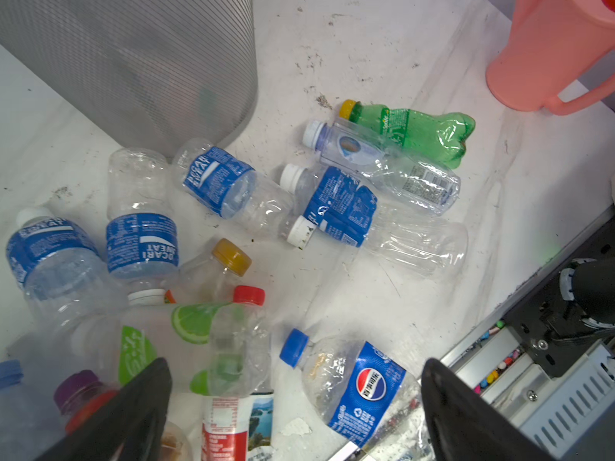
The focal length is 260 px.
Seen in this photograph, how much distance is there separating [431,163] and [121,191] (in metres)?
0.331

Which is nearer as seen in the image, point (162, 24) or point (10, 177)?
point (162, 24)

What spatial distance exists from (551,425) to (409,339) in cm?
15.5

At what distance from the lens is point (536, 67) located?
1.087ft

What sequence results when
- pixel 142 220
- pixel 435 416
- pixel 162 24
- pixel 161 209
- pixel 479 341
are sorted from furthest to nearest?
pixel 479 341 → pixel 161 209 → pixel 142 220 → pixel 162 24 → pixel 435 416

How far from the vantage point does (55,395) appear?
222 millimetres

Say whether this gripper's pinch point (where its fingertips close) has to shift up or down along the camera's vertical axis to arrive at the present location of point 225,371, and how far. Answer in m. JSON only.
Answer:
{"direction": "down", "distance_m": 0.037}

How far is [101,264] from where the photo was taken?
253mm

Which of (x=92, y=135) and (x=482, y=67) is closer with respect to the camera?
(x=92, y=135)

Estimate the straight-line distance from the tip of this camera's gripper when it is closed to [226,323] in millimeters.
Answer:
99

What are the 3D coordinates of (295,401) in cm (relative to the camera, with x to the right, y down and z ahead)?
(-1.3, 16.4, 26.8)

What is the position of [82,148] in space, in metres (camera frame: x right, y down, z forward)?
(-0.295, -0.100, 0.327)

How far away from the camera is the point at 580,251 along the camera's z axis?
0.326 meters

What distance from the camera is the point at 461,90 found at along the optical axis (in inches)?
15.22

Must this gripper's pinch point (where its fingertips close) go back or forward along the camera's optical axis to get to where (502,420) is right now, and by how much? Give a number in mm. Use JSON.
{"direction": "back", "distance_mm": 26}

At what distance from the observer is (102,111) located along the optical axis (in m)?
0.245

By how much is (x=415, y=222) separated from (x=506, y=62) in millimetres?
252

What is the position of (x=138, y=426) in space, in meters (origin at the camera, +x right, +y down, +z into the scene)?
(-0.050, 0.054, 0.076)

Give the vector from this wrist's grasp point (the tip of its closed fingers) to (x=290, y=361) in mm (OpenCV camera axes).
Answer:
(-13, 67, 153)

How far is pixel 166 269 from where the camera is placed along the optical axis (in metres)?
0.260

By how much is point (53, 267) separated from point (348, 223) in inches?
11.17

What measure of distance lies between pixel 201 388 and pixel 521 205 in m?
0.402

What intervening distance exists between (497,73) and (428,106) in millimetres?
106

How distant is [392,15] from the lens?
0.420 m

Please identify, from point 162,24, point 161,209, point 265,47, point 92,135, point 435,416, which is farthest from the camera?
point 265,47

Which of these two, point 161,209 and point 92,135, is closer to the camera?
point 161,209

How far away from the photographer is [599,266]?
280 millimetres
